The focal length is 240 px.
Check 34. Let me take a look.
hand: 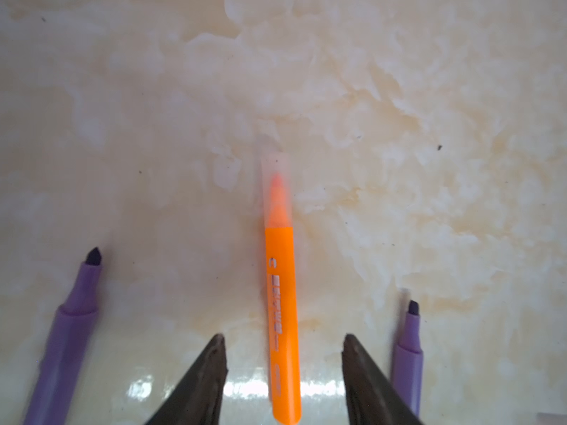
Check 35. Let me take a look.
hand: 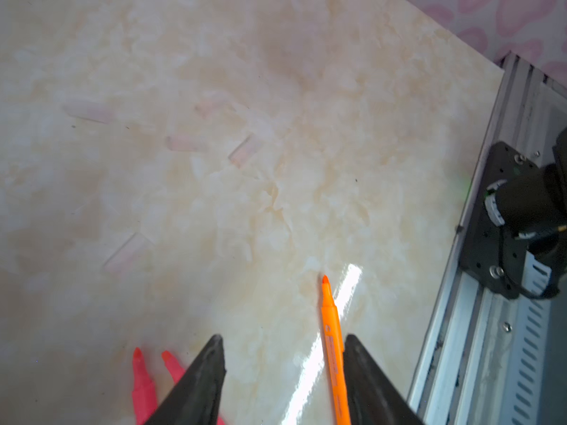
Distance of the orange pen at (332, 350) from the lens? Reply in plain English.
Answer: Looks like 21.6 centimetres.
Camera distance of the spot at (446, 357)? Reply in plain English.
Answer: That's 24.1 centimetres.
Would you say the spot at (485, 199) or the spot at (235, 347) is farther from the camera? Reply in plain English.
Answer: The spot at (485, 199) is further.
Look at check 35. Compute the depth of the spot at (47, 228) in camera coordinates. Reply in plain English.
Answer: About 20.0 centimetres.
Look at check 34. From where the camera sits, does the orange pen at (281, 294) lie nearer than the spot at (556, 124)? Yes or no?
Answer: Yes
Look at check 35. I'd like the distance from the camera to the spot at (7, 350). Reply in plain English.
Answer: Its depth is about 17.2 centimetres.
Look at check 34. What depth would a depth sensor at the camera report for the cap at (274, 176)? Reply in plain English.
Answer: 13.2 centimetres, roughly.
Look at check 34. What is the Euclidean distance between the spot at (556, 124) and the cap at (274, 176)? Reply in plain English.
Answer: Around 22.9 centimetres.
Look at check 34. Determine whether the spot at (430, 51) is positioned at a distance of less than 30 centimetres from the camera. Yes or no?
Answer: Yes
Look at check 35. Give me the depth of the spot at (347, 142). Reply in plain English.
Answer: About 29.5 centimetres.
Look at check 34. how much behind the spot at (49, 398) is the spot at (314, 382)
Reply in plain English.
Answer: Roughly 4.1 centimetres farther from the camera.
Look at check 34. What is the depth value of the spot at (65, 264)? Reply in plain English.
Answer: It's about 10.9 centimetres away.
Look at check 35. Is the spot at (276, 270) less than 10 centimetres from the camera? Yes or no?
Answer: No
